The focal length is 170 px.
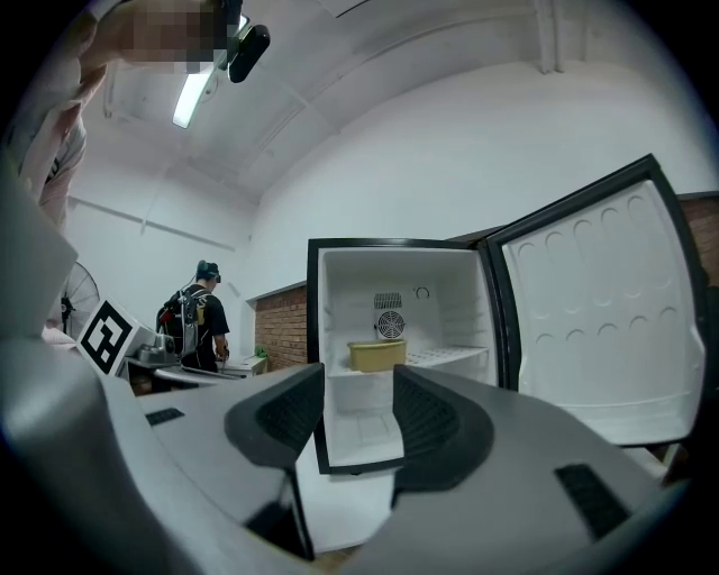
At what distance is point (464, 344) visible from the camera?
0.405 m

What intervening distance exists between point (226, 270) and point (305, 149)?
187.9 centimetres

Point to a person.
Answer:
(197,320)

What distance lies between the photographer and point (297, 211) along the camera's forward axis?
1634 mm

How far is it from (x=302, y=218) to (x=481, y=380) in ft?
5.685

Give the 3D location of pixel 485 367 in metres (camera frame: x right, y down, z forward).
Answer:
(0.294, 0.193, 0.320)

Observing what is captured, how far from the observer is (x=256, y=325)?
195.7 cm

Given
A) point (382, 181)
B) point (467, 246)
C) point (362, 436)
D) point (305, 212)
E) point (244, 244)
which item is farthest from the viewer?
point (244, 244)

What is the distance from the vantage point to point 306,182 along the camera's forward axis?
166.7 cm

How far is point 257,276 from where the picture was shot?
1.898m

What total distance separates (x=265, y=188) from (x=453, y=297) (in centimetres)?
303.2

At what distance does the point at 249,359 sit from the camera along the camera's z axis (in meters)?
1.412

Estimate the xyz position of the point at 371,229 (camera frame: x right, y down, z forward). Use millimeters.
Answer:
(71, -364, 1066)

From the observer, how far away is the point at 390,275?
468 mm

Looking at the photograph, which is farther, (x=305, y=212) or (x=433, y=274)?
(x=305, y=212)

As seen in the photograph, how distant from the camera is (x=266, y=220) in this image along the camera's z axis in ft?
6.760

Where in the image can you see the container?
(376,356)

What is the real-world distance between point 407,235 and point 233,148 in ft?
8.459

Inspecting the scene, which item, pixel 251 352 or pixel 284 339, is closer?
pixel 284 339
